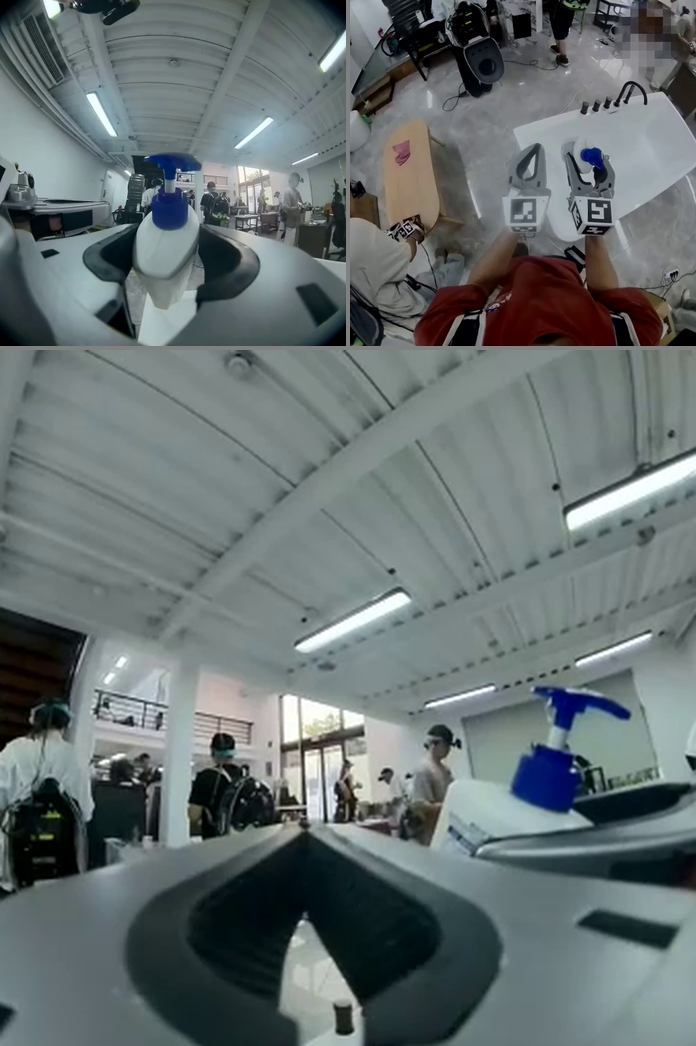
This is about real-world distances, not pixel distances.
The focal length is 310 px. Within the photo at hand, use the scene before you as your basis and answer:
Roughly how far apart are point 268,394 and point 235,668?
9.007ft

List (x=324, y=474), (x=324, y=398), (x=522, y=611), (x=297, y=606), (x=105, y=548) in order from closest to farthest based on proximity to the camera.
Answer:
(x=324, y=398) < (x=324, y=474) < (x=105, y=548) < (x=297, y=606) < (x=522, y=611)

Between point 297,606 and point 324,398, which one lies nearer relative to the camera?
point 324,398

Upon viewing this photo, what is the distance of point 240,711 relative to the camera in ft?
15.440

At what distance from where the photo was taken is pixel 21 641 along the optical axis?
1964 millimetres

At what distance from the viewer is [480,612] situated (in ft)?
9.134

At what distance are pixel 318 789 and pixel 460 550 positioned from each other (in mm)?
3885

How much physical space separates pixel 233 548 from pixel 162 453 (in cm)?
79.0

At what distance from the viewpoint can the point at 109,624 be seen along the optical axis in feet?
7.293

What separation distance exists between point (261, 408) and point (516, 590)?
2.465 m

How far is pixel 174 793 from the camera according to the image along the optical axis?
7.940 ft

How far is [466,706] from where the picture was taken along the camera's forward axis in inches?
190.28

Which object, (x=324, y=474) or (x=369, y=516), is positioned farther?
(x=369, y=516)

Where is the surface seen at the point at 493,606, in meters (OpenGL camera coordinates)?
(1.359, 0.826, -2.701)

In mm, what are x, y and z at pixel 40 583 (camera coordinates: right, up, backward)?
(-2539, 918, -1730)

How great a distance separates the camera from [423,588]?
2.643 m

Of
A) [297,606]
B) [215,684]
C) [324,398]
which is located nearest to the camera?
[324,398]

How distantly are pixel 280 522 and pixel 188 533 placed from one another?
2.293 feet

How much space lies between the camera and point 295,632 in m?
3.152

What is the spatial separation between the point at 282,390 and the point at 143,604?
212.9cm

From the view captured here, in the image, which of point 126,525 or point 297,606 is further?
point 297,606

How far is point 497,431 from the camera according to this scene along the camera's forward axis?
4.282 feet

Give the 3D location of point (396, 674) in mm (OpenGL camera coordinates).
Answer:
(704, 338, -4473)
